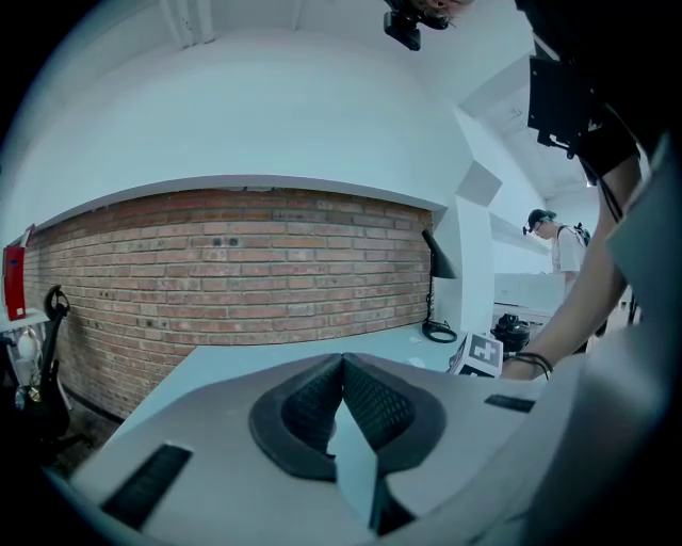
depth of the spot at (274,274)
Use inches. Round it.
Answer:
Close to 25in.
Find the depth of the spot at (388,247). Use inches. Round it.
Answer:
Close to 32in.
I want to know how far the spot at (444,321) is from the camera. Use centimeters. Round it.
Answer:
Around 77cm.
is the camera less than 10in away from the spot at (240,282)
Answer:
No
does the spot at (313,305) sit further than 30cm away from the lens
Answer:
Yes
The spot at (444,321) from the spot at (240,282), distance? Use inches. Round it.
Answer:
40in or so.
